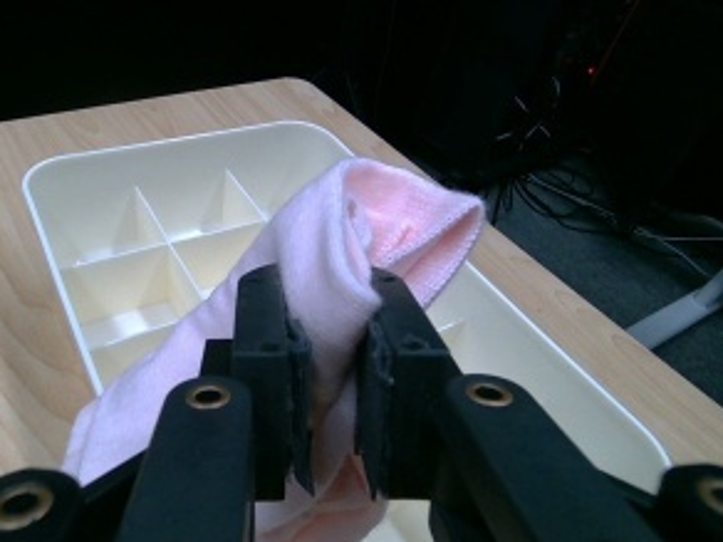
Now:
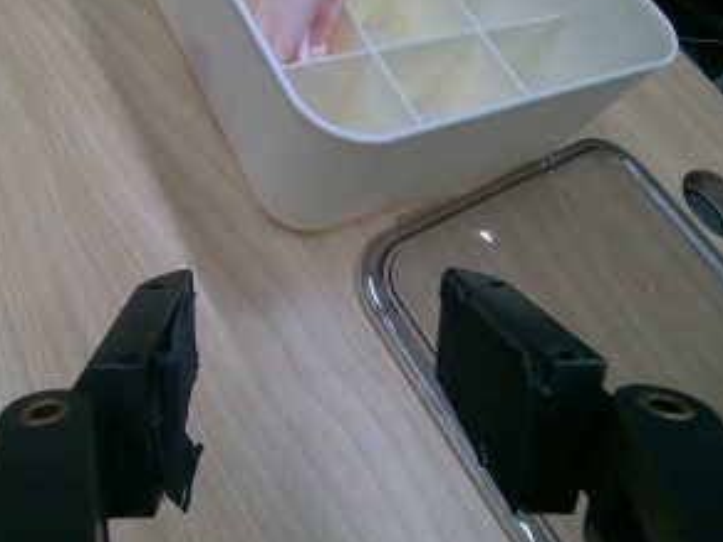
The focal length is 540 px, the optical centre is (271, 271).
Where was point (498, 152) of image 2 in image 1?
out of view
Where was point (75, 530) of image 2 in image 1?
on the gripper
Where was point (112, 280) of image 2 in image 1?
out of view
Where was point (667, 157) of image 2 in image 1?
hidden
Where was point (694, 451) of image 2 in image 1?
on the gripper
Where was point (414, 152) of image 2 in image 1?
out of view
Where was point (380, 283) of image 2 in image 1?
out of view
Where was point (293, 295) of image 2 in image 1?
out of view
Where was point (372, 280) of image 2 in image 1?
out of view
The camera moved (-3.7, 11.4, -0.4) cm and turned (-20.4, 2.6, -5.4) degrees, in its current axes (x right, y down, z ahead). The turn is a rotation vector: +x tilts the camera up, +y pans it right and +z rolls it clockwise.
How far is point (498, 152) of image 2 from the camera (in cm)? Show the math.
Same point in image 1: out of view, so can't triangulate
Depth ≈ 24.6 cm
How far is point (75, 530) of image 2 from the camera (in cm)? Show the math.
Same point in image 1: it moves with the camera, so can't triangulate
Depth ≈ 5.0 cm
